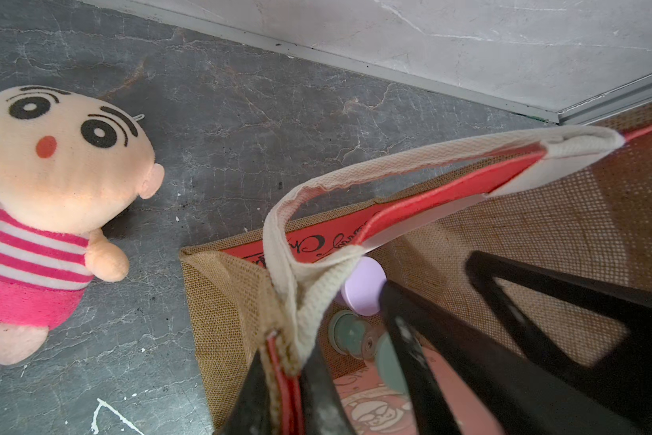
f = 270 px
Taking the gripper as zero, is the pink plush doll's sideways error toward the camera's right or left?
Left.
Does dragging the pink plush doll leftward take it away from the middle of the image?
Yes.
